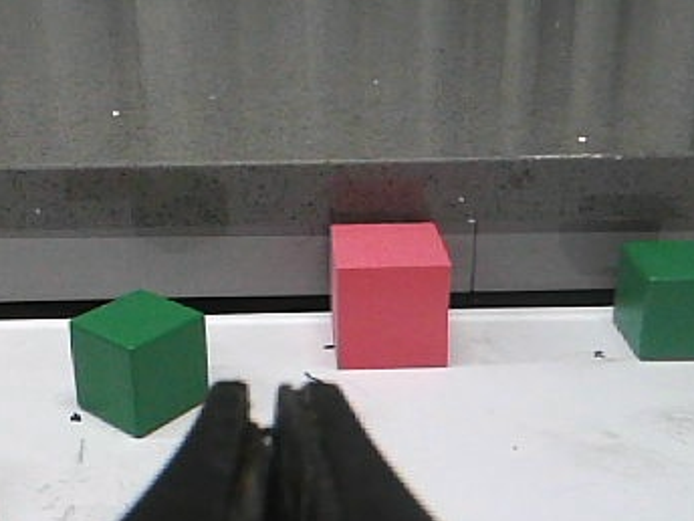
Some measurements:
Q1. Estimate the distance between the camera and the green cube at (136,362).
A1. around 457 mm

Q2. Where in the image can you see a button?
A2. can't see any button

